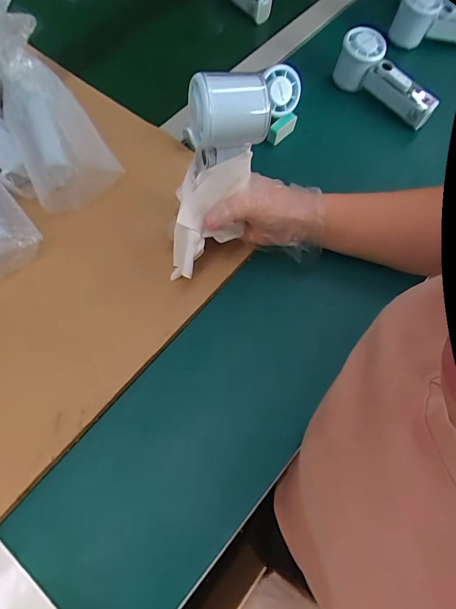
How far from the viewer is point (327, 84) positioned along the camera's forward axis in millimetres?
605

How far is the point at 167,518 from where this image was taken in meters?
0.39

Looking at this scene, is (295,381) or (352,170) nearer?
(295,381)

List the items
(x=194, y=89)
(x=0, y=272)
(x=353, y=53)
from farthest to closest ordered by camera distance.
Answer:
1. (x=353, y=53)
2. (x=0, y=272)
3. (x=194, y=89)

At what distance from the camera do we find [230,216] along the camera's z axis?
395mm

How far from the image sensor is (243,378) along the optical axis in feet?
1.46

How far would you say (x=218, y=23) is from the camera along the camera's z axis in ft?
2.48

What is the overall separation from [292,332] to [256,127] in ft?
0.72

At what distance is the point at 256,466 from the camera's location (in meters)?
0.40

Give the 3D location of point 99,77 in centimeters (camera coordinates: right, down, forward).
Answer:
(-26.2, -46.1, 83.4)

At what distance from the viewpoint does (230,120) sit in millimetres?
342

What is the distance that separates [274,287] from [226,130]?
18.8 centimetres

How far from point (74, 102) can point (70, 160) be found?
0.09 meters

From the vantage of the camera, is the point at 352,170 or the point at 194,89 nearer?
the point at 194,89

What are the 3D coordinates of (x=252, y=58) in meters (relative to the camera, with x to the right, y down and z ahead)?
(0.037, -0.374, 0.624)

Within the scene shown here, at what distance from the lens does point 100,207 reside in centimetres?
47.9

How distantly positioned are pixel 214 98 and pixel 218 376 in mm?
268

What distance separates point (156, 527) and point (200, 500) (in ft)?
0.15

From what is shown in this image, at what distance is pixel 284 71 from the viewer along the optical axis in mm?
503

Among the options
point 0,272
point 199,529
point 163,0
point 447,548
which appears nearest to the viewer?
point 447,548

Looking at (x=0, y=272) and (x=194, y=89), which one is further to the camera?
(x=0, y=272)

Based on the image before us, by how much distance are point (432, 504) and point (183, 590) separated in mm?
254

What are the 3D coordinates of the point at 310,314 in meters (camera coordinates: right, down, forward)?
(0.094, 0.012, 0.468)
